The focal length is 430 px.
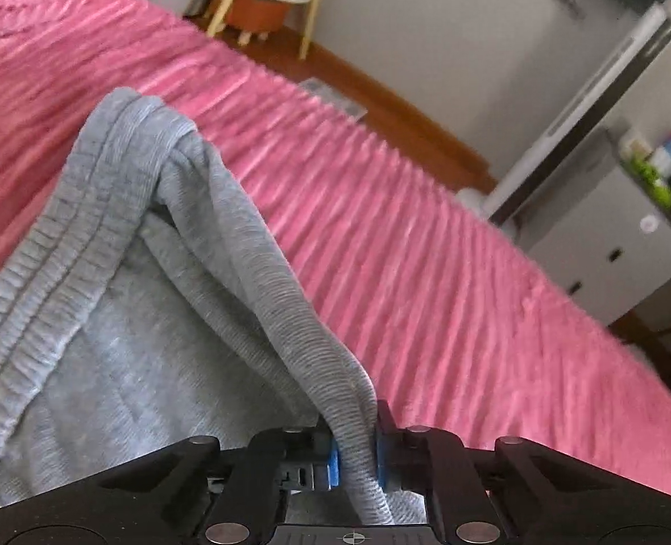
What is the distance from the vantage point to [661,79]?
4.475 feet

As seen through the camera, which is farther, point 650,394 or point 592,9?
point 592,9

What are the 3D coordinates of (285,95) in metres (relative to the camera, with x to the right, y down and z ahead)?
(-0.045, -0.160, 0.360)

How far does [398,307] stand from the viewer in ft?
0.881

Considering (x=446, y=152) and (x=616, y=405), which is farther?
(x=446, y=152)

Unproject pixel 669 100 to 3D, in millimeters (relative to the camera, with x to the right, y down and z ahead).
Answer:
(1488, -839, 1389)

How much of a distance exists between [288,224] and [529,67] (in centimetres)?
202.8

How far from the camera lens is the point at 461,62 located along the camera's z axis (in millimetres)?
1923

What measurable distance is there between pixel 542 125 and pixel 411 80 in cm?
71.5

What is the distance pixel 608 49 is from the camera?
1.503 m

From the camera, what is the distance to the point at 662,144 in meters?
1.492

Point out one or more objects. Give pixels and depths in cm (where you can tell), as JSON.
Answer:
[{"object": "ribbed elastic waistband", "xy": [74, 249]}, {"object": "pink ribbed bedspread", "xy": [408, 228], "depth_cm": 31.4}]

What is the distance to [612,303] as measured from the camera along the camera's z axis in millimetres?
1533

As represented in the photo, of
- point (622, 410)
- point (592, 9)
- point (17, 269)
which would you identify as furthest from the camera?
point (592, 9)

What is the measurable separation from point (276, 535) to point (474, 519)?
0.034 metres

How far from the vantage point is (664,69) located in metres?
1.333

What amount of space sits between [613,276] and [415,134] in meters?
1.154

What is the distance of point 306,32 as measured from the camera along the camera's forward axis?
6.730ft
